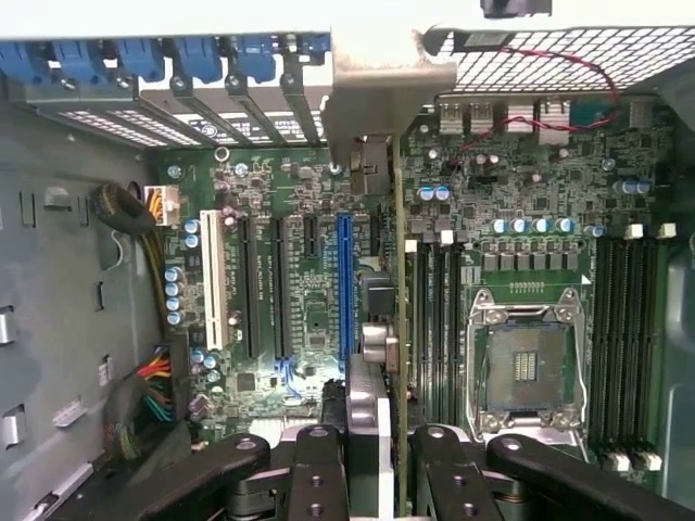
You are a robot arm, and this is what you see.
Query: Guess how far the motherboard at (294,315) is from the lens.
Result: 27.3 centimetres
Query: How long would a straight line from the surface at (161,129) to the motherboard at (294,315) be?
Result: 13.1 centimetres
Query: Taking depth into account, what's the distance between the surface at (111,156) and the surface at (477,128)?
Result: 20.3 centimetres
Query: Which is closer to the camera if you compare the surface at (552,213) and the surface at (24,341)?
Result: the surface at (24,341)
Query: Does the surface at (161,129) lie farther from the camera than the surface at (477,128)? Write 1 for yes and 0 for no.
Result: 0
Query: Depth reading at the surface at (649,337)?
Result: 27.1 centimetres
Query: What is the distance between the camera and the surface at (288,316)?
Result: 27.1 centimetres
